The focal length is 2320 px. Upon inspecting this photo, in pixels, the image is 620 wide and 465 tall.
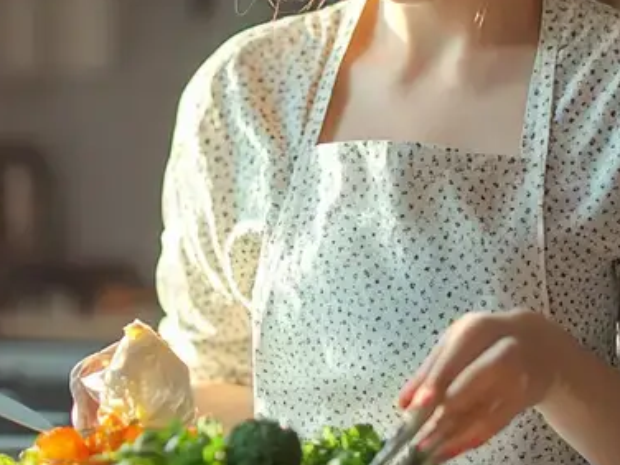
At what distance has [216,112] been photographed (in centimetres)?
195

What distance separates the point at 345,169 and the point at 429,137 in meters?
0.07

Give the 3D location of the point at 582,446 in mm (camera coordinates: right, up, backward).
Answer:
(201, -157, -1720)

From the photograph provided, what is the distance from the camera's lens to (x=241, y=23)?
4.03m

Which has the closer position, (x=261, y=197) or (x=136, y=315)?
(x=261, y=197)

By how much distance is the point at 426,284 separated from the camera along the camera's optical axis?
1.84 metres

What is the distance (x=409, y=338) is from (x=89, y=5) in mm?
2263

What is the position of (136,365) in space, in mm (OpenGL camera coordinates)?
(-124, -95, -1659)

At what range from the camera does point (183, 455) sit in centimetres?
145

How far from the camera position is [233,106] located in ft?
6.39

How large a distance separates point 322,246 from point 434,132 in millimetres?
132

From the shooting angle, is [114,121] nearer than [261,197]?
No

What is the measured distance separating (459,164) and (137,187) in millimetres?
2307

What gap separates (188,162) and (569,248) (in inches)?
13.6

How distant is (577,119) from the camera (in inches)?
72.4

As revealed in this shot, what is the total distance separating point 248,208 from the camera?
76.2 inches

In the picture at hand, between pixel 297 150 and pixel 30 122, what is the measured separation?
221 cm

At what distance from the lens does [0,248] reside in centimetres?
395

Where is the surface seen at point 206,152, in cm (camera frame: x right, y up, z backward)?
(-9, 7, -195)

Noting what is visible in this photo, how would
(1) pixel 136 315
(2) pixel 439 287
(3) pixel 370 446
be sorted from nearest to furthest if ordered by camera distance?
(3) pixel 370 446
(2) pixel 439 287
(1) pixel 136 315

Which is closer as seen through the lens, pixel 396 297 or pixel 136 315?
pixel 396 297

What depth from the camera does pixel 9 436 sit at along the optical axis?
315 cm

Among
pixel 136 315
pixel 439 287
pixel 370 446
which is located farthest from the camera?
pixel 136 315
